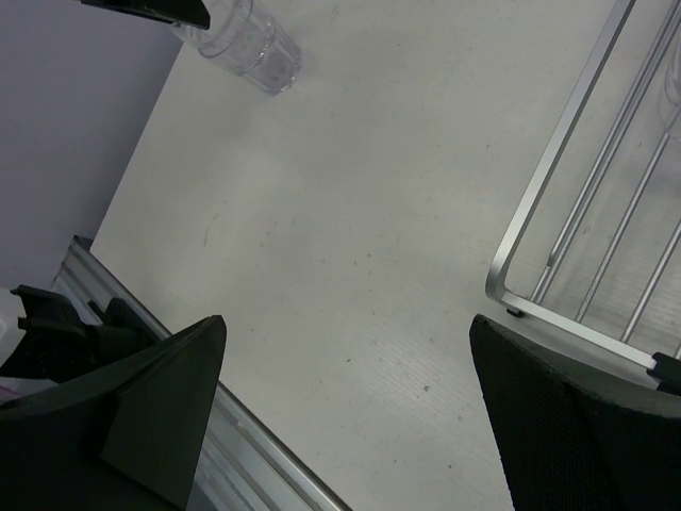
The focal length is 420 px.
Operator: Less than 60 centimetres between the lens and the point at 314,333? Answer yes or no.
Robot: yes
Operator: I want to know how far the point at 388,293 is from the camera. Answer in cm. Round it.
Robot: 36 centimetres or so.
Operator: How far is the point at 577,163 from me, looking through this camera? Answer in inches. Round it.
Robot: It's 12 inches away.
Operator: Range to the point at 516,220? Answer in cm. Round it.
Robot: Somewhere near 21 centimetres.
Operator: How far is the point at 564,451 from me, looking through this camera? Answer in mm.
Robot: About 82 millimetres.
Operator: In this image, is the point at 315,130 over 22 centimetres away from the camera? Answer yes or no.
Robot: yes
